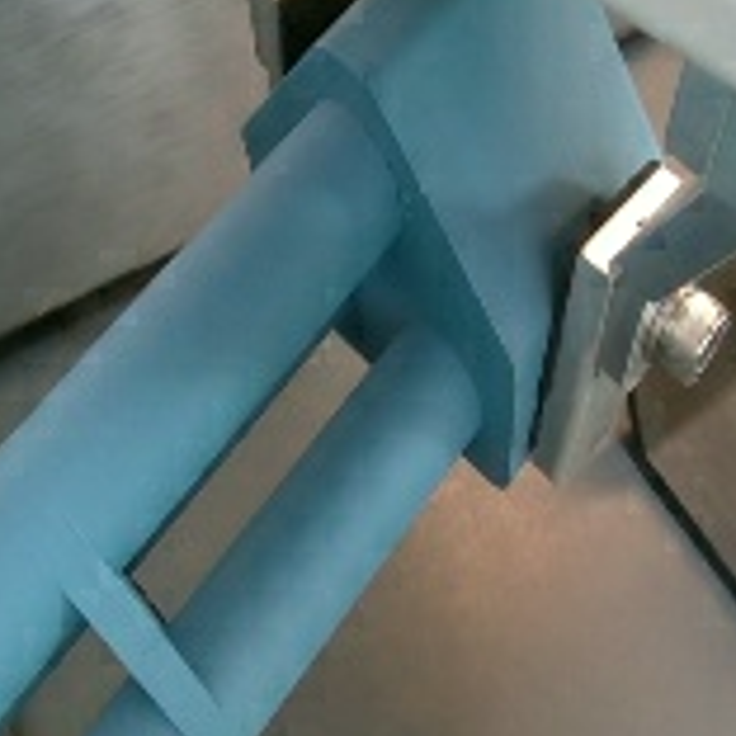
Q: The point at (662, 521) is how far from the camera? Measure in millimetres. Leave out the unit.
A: 245
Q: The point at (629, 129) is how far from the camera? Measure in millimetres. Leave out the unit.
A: 133
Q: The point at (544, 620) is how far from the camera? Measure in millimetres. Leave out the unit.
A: 227
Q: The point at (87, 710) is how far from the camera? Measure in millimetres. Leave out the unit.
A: 211
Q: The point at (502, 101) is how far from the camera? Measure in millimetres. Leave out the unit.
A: 122
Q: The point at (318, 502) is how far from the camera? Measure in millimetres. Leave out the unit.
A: 116
